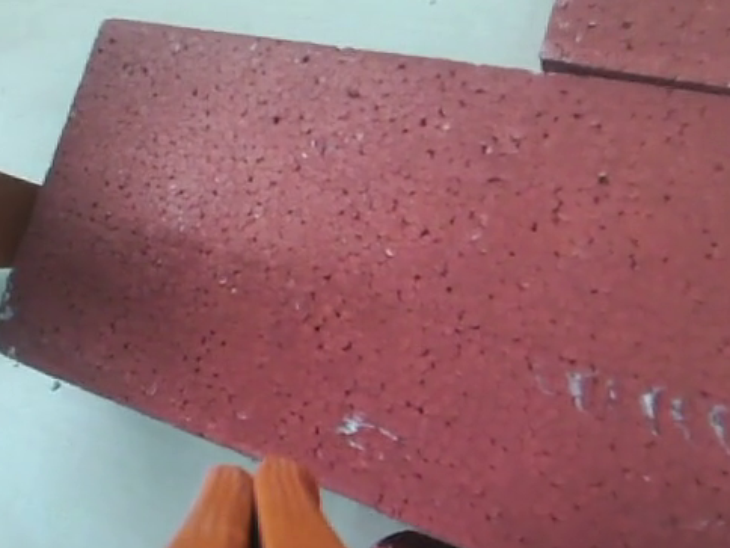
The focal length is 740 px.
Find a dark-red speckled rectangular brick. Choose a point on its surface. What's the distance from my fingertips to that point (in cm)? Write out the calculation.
Where the fingertips would meet: pixel (256, 519), depth ~ 12.0 cm
Dark-red speckled rectangular brick: pixel (445, 284), depth ~ 18.1 cm
Ahead = object depth - fingertip depth = 18.1 - 12.0 = 6.1 cm
Right of the fingertips ~ 4.6 cm
Down from the fingertips ~ -4.1 cm
Straight-line distance = sqrt(ahead**2 + right**2 + down**2) = sqrt(6.1**2 + 4.6**2 + (-4.1)**2) = 8.7 cm
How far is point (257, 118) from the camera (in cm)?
20.9
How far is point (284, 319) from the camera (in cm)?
19.8
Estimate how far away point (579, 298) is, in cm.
16.9
